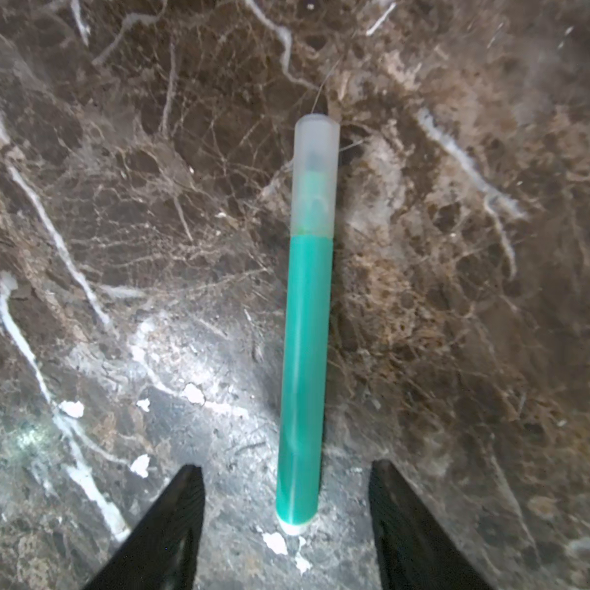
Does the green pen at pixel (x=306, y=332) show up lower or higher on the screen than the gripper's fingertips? In the shot, the green pen at pixel (x=306, y=332) appears higher than the gripper's fingertips.
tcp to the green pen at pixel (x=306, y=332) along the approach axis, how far About 3.3 centimeters, forward only.
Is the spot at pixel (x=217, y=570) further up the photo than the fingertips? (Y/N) N.
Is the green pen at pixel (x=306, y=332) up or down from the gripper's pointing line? It's up.
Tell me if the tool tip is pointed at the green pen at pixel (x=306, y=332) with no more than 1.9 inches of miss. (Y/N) Y
